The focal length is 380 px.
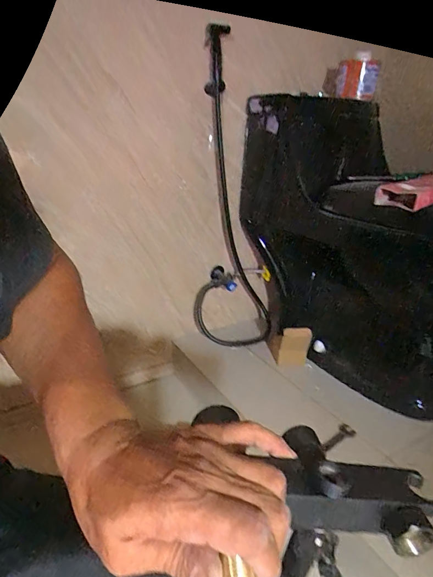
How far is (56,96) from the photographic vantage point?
2.622 feet

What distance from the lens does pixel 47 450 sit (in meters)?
0.39

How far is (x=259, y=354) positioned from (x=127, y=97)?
0.70m

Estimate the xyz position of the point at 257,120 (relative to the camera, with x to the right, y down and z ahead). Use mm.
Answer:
(110, -445, 1009)

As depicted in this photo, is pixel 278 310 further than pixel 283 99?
Yes

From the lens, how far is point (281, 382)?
1006mm

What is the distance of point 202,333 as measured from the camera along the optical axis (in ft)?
3.60

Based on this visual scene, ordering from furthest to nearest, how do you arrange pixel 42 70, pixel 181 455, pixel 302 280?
pixel 302 280 → pixel 42 70 → pixel 181 455

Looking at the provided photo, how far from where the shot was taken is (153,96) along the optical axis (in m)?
0.87

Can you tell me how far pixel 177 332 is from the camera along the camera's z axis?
1.08m

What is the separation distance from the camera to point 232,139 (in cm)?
101.2

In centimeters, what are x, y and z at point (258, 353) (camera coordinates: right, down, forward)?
(11.4, 17.5, 103.6)

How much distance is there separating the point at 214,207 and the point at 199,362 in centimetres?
42.9

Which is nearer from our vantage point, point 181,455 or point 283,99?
point 181,455

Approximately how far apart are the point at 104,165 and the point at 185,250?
290mm

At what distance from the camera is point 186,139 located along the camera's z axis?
0.93 m

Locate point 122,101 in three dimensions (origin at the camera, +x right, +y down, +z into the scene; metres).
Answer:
(-0.209, -0.417, 0.854)

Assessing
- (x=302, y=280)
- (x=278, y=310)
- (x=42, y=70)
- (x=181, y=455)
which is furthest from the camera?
(x=278, y=310)

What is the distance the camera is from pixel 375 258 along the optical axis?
2.624ft

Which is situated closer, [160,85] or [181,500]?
[181,500]

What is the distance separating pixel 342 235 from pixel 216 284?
386mm

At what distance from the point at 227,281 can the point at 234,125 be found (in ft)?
1.36

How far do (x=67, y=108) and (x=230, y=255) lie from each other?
20.91 inches
